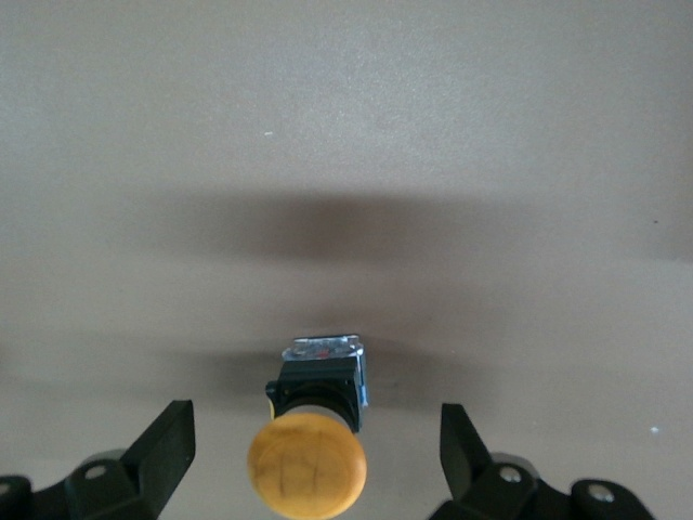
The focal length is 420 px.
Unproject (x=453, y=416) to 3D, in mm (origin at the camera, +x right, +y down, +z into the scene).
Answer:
(34, 51, 138)

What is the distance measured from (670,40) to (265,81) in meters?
0.170

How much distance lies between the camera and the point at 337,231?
194 mm

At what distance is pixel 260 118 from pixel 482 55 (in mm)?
99

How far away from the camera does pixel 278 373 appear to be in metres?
0.210

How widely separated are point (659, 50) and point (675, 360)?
142 mm

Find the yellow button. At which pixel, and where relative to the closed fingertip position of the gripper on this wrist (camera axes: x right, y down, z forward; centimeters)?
[308,460], offset (-0.2, 0.2, -3.4)

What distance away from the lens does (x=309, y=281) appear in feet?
0.654

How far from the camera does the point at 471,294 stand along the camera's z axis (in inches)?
7.80

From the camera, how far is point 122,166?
0.625ft

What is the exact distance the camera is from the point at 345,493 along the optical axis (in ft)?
0.433

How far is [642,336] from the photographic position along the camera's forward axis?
0.200 metres

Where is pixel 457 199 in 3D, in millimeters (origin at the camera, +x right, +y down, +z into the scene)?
(49, -28, 189)

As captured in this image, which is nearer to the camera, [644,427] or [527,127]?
[527,127]

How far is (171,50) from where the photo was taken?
17.9 cm

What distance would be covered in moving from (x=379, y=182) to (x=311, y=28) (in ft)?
0.231

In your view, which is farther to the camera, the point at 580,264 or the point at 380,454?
the point at 380,454

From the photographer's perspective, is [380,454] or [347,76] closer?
[347,76]
